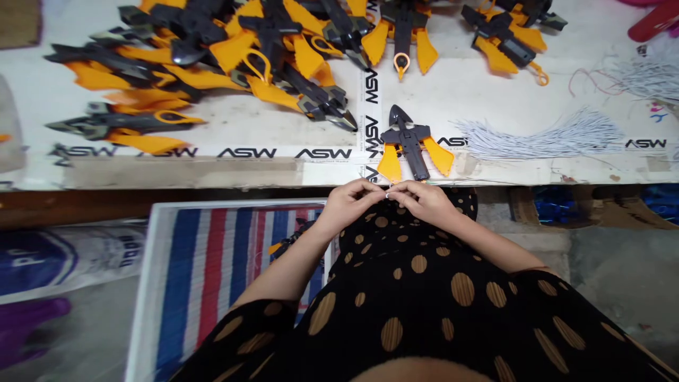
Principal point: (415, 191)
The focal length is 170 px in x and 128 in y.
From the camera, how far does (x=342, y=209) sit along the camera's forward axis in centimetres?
25.5

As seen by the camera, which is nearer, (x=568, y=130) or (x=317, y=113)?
(x=317, y=113)

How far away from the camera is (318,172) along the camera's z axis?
34.6 cm

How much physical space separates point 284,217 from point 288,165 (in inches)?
38.89

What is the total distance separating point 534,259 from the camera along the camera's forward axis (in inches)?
11.69

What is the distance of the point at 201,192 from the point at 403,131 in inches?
62.97

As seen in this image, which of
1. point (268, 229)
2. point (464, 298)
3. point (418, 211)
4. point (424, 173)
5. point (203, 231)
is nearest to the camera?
point (464, 298)

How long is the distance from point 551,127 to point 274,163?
611mm

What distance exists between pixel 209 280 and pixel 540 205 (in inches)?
72.90

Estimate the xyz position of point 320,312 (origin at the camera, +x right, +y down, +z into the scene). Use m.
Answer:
(-0.101, 0.171, 0.178)

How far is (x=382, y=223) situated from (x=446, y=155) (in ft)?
1.00

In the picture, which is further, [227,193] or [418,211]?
[227,193]

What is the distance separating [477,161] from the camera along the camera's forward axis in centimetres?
36.3

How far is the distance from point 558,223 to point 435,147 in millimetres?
1092

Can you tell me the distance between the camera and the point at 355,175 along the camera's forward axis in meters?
0.34

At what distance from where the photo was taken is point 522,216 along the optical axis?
100.8 centimetres

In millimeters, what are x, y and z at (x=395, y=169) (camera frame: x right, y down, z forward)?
(-38, -57, 331)

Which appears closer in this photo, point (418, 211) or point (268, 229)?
point (418, 211)

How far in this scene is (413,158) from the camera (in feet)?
1.05

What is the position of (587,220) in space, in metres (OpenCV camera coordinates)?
(1.001, 0.224, 0.968)

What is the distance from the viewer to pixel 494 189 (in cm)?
123.6

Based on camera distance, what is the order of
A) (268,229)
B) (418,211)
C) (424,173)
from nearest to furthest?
(418,211) → (424,173) → (268,229)

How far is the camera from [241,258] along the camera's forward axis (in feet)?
3.28
